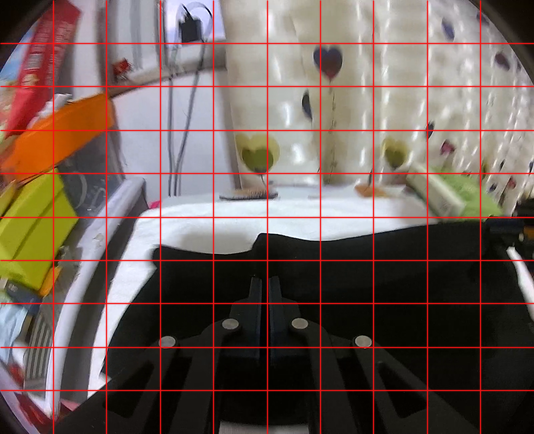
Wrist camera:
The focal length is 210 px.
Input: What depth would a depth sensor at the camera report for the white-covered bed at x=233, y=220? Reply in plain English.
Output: That's 25.7 centimetres.
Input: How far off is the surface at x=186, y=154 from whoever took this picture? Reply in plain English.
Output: That's 38.1 centimetres.
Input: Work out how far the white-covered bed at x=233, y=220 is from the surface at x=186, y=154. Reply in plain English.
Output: About 22.3 centimetres.
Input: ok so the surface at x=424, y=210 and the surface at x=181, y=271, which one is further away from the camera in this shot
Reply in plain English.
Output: Probably the surface at x=424, y=210.
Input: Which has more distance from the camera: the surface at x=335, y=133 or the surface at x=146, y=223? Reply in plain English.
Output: The surface at x=335, y=133 is more distant.
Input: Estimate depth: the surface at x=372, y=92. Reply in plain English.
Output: Around 24.4 centimetres.
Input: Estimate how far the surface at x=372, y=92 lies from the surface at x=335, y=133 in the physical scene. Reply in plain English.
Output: Best guess: 10.1 centimetres.
